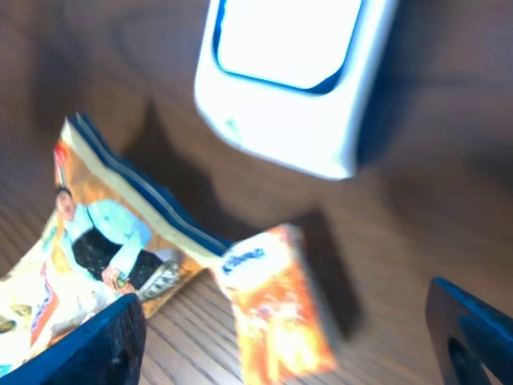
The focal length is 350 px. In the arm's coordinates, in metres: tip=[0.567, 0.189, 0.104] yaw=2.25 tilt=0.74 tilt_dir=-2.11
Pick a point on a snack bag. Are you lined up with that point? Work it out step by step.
Snack bag: pixel (284, 321)
Where the gripper would land if lowered vertically: (334, 300)
Offset right in the image: about -0.020 m
Offset up in the image: about -0.009 m
Image right, in the arm's axes = (cos(yaw), sin(yaw)) = (cos(2.25), sin(2.25)) = (-0.628, 0.778)
Image up, in the arm's axes = (-sin(yaw), cos(yaw)) = (-0.778, -0.628)
Move = offset right * image right + offset up * image up = -0.020 * (-0.628, 0.778) + (-0.009) * (-0.778, -0.628) = (0.020, -0.010) m
Target = tip + move = (0.567, 0.189) + (0.020, -0.010) = (0.587, 0.179) m
Distance to move = sqrt(0.020^2 + (-0.010)^2) = 0.022 m
Lined up (within 0.02 m)? 0.022 >= 0.02, so no
